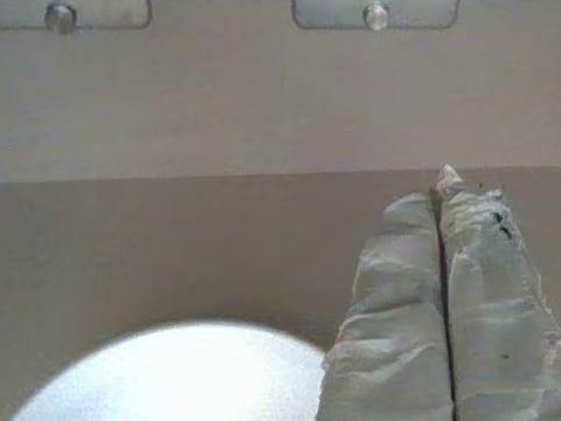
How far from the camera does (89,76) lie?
0.379 metres

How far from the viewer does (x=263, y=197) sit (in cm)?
40.4

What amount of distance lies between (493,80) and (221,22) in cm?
14.4

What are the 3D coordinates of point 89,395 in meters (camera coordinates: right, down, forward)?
(-0.062, 0.061, 0.253)

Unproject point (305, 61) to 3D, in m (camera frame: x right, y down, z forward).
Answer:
(0.014, -0.074, 0.380)

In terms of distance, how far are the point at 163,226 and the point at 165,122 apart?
0.176 feet

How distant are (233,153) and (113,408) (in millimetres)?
182

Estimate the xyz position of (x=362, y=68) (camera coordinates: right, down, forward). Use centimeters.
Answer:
(4.3, -7.2, 38.4)

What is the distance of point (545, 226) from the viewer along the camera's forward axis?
0.389 m

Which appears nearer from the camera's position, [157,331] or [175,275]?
[157,331]

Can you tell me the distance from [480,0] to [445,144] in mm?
83

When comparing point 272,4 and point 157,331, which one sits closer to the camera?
point 157,331

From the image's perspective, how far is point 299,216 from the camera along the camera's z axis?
39.3cm

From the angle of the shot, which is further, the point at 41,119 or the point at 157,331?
the point at 41,119

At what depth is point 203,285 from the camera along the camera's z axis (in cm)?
35.4

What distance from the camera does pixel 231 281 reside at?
0.356 metres

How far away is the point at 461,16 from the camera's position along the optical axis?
1.215 ft

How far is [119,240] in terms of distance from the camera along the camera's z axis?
0.378 m

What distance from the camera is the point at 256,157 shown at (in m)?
0.411

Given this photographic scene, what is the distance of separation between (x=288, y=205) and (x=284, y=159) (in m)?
0.029
